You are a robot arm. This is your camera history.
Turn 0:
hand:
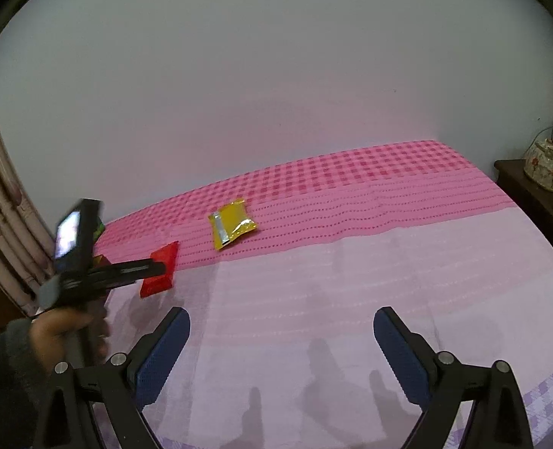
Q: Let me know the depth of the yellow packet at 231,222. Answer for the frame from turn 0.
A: Approximately 36.8 centimetres.
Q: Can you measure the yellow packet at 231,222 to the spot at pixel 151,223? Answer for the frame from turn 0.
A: Roughly 28.2 centimetres.
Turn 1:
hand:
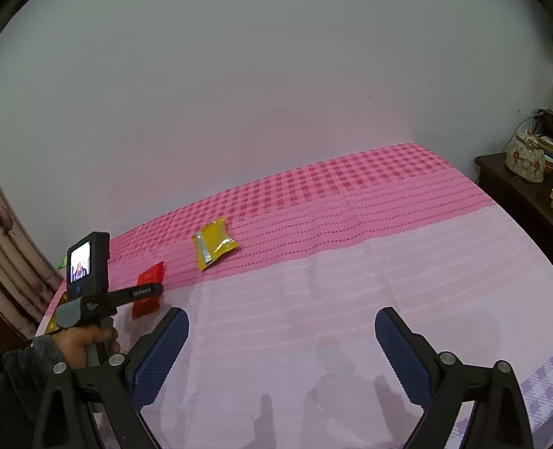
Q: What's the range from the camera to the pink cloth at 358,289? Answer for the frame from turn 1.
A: The pink cloth at 358,289 sits about 23.8 centimetres away.
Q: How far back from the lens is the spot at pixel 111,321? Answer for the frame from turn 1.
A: Roughly 20.8 centimetres from the viewpoint.
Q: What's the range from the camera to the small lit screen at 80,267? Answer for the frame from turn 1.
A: That's 21.1 centimetres.
